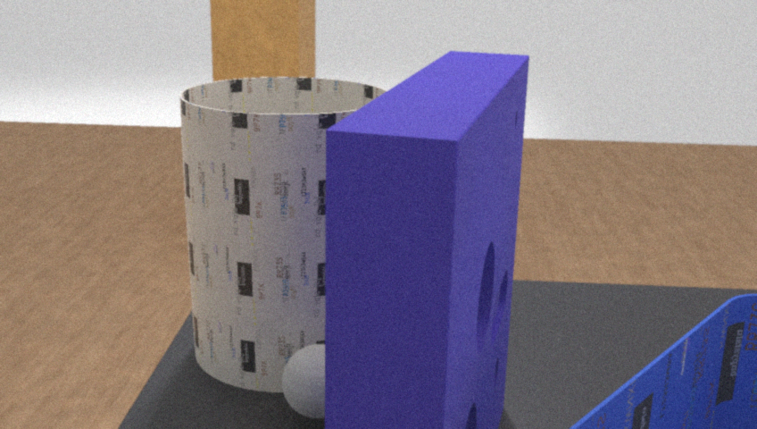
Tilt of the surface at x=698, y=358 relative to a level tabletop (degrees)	90
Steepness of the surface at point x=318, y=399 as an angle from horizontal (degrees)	90
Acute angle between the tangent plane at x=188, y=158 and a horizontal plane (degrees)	89
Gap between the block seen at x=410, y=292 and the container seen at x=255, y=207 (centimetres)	5.0
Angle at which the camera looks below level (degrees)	18
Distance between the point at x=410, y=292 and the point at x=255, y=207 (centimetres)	23.5
